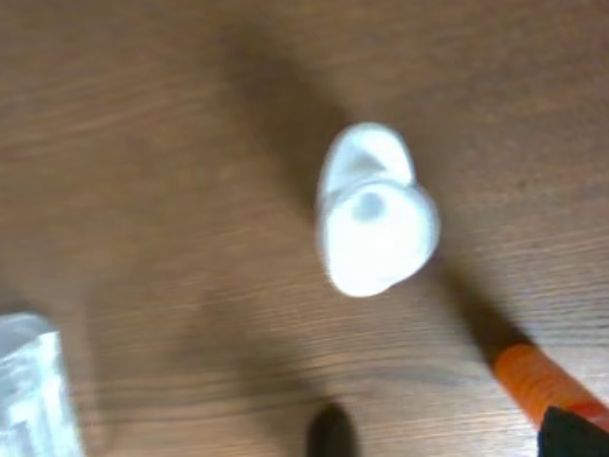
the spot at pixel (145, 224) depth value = 29.2cm
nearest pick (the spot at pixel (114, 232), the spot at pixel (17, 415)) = The spot at pixel (17, 415)
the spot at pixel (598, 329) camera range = 29.2cm
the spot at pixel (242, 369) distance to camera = 29.9cm
